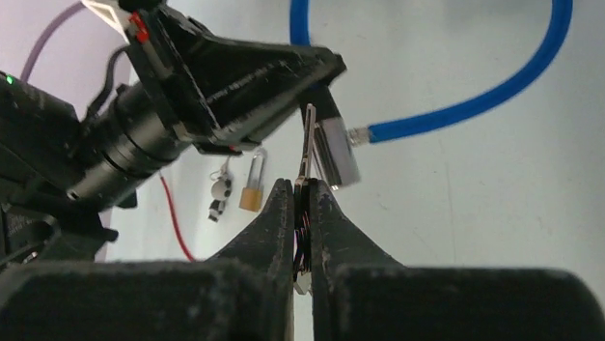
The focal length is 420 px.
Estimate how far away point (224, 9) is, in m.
0.645
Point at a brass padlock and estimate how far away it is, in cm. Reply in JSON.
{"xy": [253, 191], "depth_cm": 50.6}
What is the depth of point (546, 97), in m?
0.312
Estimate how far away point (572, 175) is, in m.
0.292
